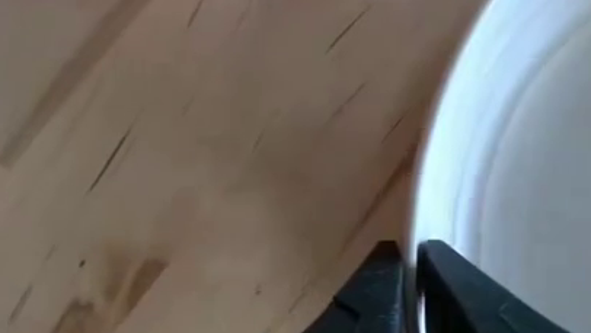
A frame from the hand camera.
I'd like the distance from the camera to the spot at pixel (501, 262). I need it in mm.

approximately 123 mm

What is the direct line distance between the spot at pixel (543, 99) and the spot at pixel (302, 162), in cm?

approximately 6.9 cm

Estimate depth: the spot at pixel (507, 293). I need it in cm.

approximately 7.2 cm

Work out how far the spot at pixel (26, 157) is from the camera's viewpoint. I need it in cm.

approximately 12.8 cm

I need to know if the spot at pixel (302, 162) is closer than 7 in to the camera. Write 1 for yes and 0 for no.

1

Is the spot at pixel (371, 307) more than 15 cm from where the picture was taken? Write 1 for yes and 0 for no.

0

